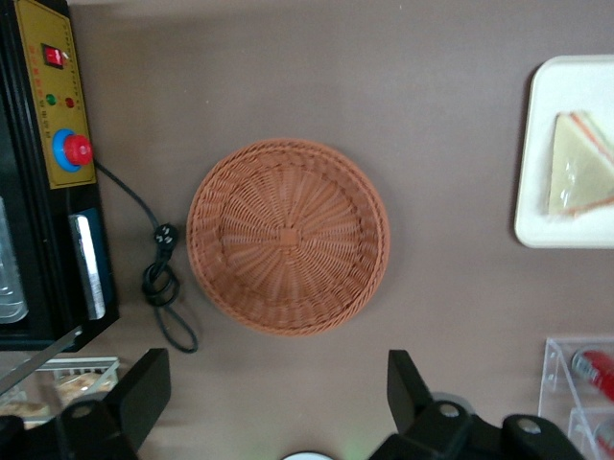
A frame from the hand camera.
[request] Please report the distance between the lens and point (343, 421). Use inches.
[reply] 26.1 in.
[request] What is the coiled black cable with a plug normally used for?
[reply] It is normally used to supply electrical power to an appliance.
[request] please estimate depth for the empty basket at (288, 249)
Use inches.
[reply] 23.0 in.
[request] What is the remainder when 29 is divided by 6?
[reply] The remainder is 5.
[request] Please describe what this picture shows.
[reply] The picture shows a round woven basket on a plain greyish surface, with a black appliance bearing a yellow control panel on the left, a wrapped food item on a white tray on the right, and dark gripper parts along the bottom edge.
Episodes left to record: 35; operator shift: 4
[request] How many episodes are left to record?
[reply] There are 35 episodes left to record.
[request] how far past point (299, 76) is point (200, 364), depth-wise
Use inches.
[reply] 4.6 in.
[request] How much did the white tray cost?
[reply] The price of the white tray cannot be determined from the photo.
